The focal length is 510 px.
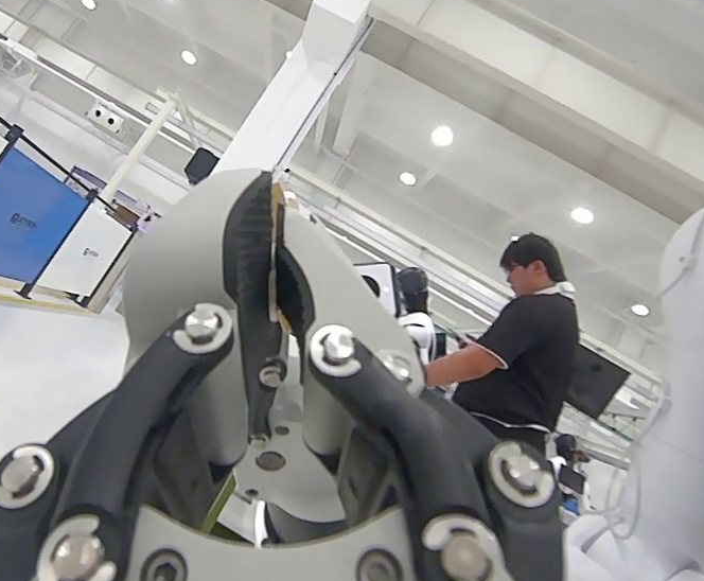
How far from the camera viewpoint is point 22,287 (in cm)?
398.9

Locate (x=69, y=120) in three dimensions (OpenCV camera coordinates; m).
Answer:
(-3.492, -2.078, 5.694)

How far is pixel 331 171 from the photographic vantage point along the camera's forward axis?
6.279m

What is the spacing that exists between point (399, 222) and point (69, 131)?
14.047 feet

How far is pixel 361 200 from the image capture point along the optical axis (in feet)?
20.889

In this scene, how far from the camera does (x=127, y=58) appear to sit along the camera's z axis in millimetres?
5719

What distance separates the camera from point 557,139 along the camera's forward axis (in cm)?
462.8

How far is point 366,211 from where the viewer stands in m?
6.310

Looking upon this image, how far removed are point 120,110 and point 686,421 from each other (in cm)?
654.7

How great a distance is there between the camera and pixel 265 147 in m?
3.881

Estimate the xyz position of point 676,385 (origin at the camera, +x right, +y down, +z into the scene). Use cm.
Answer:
(26.7, 7.7, 45.6)

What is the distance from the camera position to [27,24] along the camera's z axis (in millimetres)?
5402
